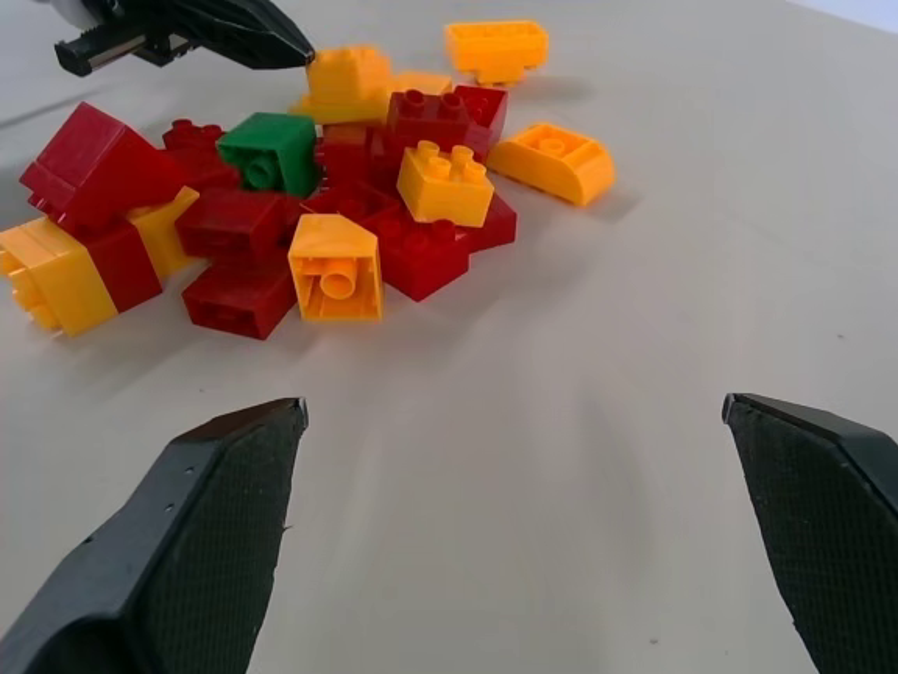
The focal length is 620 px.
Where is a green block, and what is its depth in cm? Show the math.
Location: (270, 147)
Opposite edges: (222, 155), (314, 155)
Size in pixels = 314 − 222 = 92 px
Physical size ≈ 3.8 cm
Distance = focal length × physical size / size in pixels = 620 × 3.8 / 92 = 25.6 cm
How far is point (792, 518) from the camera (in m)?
0.08
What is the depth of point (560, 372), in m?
0.21
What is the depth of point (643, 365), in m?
0.22
